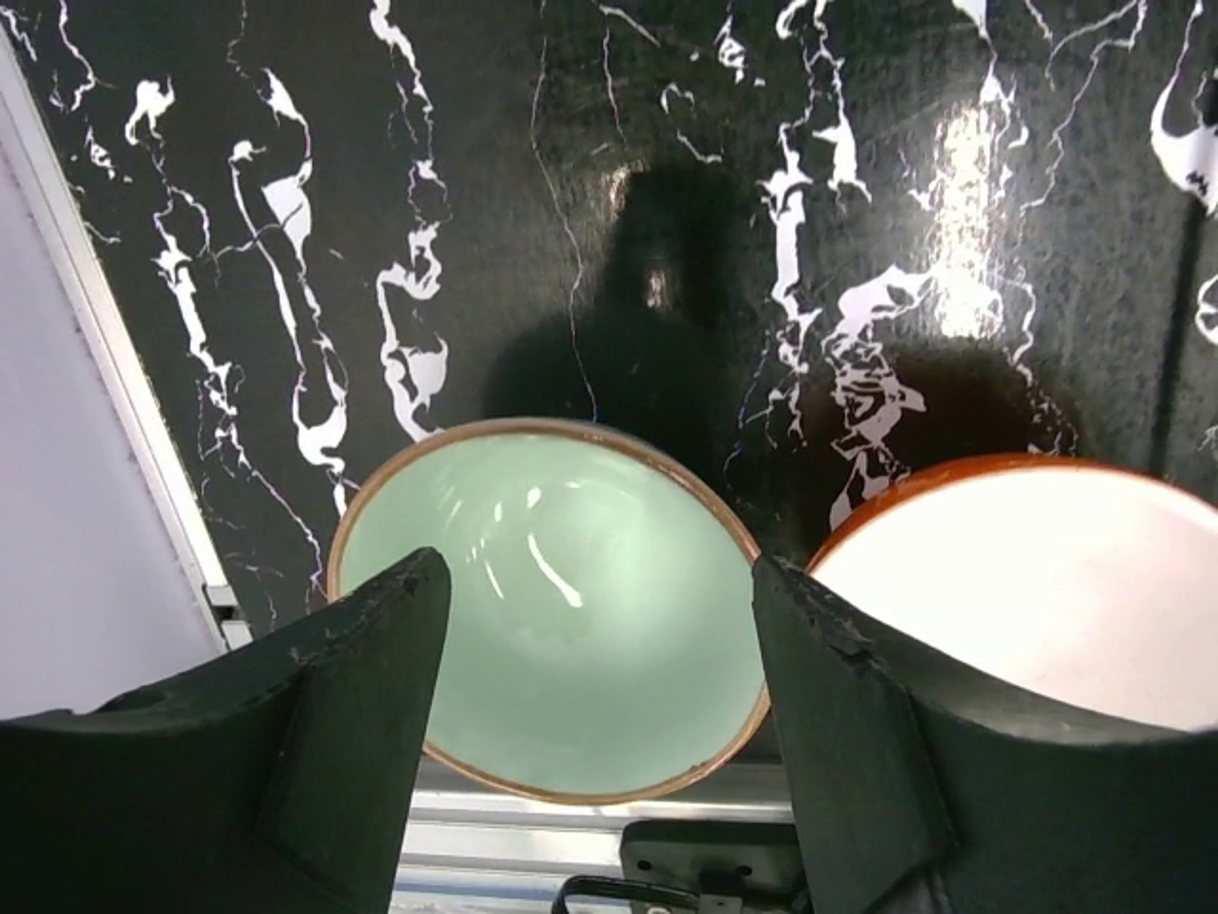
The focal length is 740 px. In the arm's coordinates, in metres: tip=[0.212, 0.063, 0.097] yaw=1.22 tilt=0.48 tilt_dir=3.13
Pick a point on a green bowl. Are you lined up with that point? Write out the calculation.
Green bowl: pixel (573, 631)
Going straight down, the gripper lands at: (653, 412)
Gap right in the picture ≈ -0.019 m
Gap up in the picture ≈ -0.062 m
Picture right, in the arm's axes = (cos(yaw), sin(yaw)) = (cos(1.22), sin(1.22)) = (0.344, 0.939)
Picture up, in the arm's axes = (-sin(yaw), cos(yaw)) = (-0.939, 0.344)
Move = gap right · picture right + gap up · picture up = -0.019 · (0.344, 0.939) + (-0.062) · (-0.939, 0.344) = (0.052, -0.039) m
New position = tip + move = (0.212, 0.063) + (0.052, -0.039) = (0.264, 0.024) m
Length of the move = √(0.052² + (-0.039)²) = 0.065 m
Lined up (within 0.02 m)? 0.065 ≥ 0.02, so no
